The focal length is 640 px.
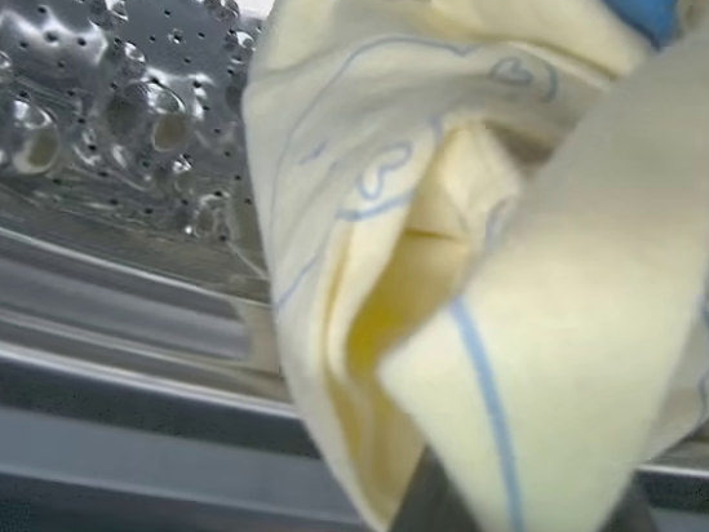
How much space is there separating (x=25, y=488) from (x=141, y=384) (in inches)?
0.94

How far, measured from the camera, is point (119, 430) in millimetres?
130

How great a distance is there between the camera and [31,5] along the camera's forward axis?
224mm

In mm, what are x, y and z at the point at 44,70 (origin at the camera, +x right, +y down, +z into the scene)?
(-93, -61, 222)

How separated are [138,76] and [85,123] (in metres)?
0.024

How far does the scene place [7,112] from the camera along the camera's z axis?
0.215 meters

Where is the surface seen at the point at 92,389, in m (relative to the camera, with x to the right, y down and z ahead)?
(-0.046, 0.022, 0.131)

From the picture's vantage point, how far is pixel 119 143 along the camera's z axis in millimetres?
225

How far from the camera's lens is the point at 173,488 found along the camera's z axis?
0.128 metres

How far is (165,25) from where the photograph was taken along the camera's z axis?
0.793 ft

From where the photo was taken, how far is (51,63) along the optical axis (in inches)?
8.78

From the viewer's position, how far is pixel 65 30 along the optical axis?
227mm
